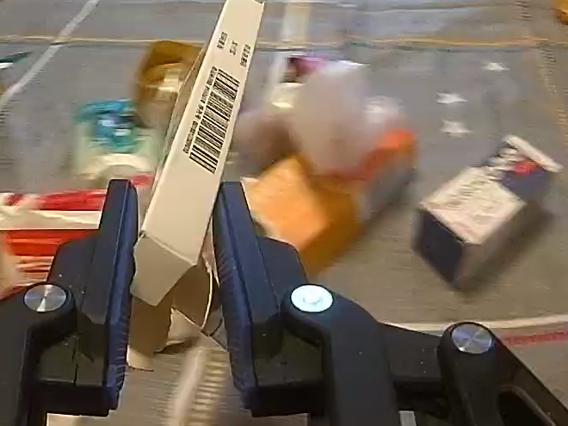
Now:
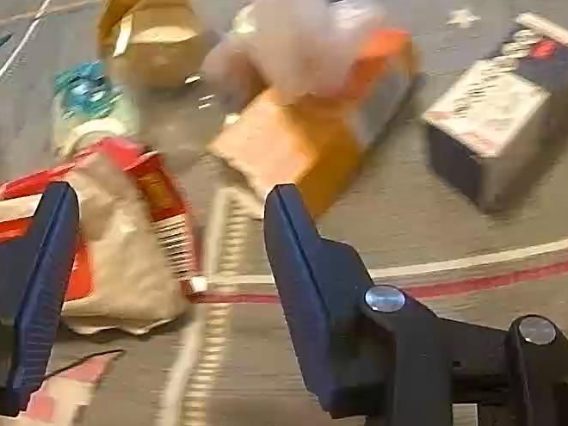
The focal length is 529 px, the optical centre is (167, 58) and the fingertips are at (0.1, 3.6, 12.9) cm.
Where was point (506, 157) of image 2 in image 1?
[483, 246]
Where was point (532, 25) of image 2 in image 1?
[517, 146]
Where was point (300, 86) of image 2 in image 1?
[327, 163]
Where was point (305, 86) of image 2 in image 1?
[331, 163]
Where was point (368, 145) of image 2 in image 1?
[366, 221]
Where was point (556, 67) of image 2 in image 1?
[532, 183]
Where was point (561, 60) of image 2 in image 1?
[537, 178]
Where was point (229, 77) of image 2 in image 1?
[255, 142]
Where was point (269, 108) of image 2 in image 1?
[288, 175]
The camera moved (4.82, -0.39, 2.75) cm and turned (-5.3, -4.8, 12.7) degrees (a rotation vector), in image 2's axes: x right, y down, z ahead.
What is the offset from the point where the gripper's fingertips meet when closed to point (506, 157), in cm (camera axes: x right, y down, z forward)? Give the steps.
In image 1: (483, 246)
Lens distortion: too large to triangulate
Depth ≈ 16.1 cm
Right of the camera ≈ 12.3 cm
Down from the camera ≈ 3.6 cm
Offset = (right, down, depth) - fingertips = (12.3, 3.6, 16.1) - (0.1, 3.6, 12.9) = (12.2, 0.0, 3.2) cm
Would closing now pinch that exact spot? no
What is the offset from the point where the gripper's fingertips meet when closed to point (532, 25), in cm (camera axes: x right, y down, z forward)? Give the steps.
In image 1: (517, 146)
Lens distortion: too large to triangulate
Depth ≈ 18.6 cm
Right of the camera ≈ 15.5 cm
Down from the camera ≈ -1.4 cm
Offset = (right, down, depth) - fingertips = (15.5, -1.4, 18.6) - (0.1, 3.6, 12.9) = (15.4, -5.0, 5.7) cm
Would closing now pinch that exact spot? no
